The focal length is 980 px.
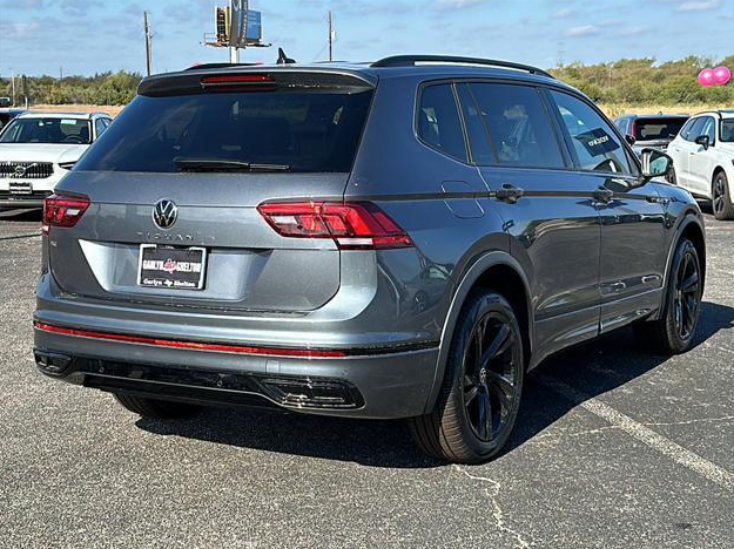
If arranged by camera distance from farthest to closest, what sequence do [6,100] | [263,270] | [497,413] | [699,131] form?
[6,100] → [699,131] → [497,413] → [263,270]

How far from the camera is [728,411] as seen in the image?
5254 mm

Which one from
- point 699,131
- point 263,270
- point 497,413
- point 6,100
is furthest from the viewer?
point 6,100

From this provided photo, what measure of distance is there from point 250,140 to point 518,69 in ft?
6.42

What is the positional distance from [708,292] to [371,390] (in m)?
6.18

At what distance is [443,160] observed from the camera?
411cm

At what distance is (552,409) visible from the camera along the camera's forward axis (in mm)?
5217

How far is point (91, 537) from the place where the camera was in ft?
11.6

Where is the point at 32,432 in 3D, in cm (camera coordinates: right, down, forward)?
(-161, 76, 473)

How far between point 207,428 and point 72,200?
54.0 inches

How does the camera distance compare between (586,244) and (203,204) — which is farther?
(586,244)

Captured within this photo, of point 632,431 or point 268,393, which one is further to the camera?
point 632,431

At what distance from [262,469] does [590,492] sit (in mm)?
1382

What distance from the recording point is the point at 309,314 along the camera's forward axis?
3.59m

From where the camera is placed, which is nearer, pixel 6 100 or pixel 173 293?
pixel 173 293

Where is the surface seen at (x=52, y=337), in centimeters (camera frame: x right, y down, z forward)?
(-130, 26, 405)

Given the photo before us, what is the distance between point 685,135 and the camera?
17.5 m

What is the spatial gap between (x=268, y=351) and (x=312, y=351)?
0.17 metres

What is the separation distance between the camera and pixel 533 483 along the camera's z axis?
4.12 m

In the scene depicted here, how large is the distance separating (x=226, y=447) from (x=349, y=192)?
1550mm

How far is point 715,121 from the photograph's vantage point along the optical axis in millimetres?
16208

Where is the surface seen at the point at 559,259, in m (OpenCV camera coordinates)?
(0.96, -0.07, 4.89)

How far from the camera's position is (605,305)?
5455mm
